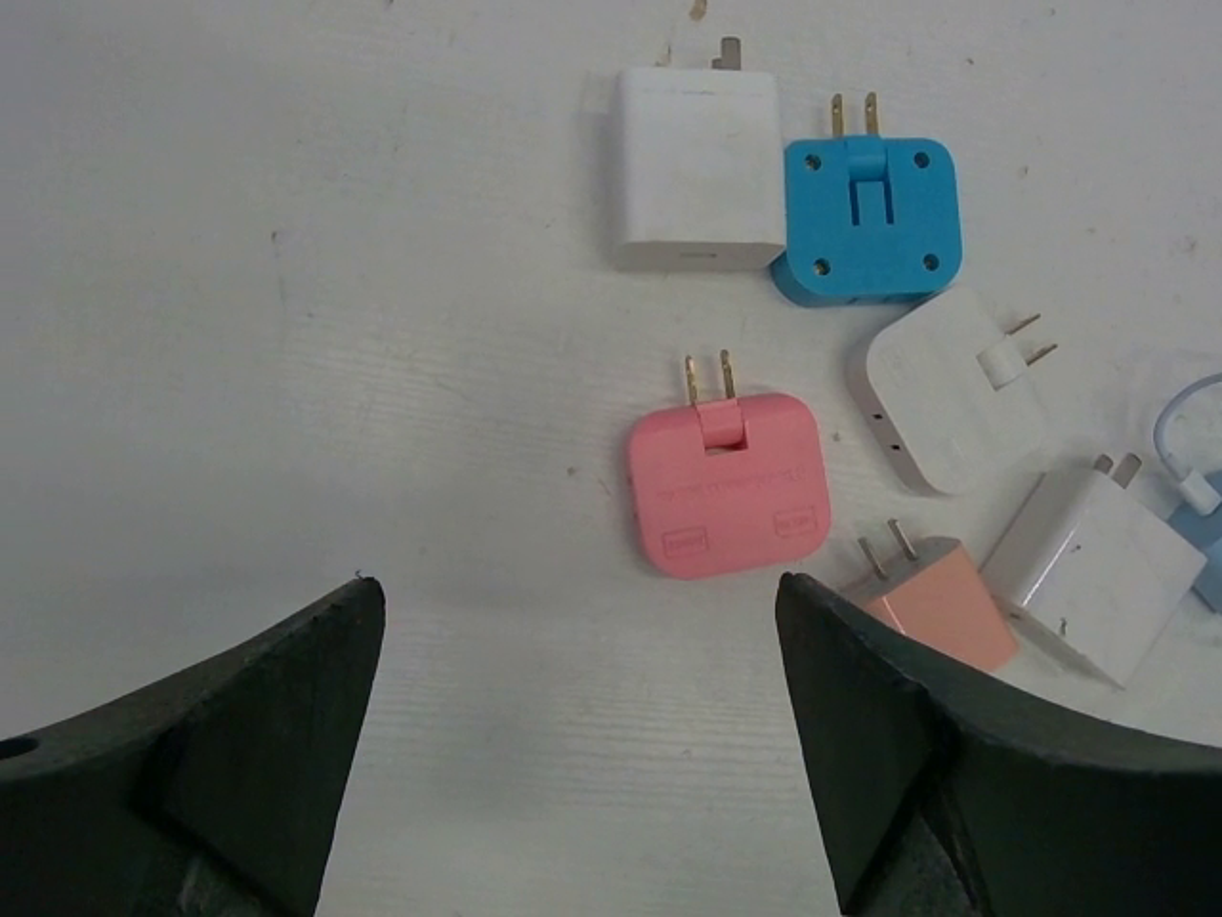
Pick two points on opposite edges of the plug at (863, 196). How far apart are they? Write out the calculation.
Actual span: about 5.7 cm
Edge pixels: (861, 135), (868, 301)
Span in pixels = sqrt((868 - 861)^2 + (301 - 135)^2) = 166 px
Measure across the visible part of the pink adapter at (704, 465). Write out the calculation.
Actual span: about 6.3 cm
Edge pixels: (631, 480), (818, 444)
Span in pixels = sqrt((818 - 631)^2 + (480 - 444)^2) = 190 px
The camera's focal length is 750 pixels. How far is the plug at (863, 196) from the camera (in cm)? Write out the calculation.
Depth = focal length * actual span / span in pixels = 750 * 5.7 / 166 = 25.8 cm
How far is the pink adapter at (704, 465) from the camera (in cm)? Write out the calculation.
Depth = focal length * actual span / span in pixels = 750 * 6.3 / 190 = 24.9 cm
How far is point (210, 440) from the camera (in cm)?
23.7
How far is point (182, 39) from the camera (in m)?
0.238
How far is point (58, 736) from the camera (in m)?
0.077
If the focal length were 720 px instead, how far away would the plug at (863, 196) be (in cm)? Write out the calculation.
Depth = focal length * actual span / span in pixels = 720 * 5.7 / 166 = 24.7 cm
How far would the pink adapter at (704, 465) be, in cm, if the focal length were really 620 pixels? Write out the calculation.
Depth = focal length * actual span / span in pixels = 620 * 6.3 / 190 = 20.6 cm
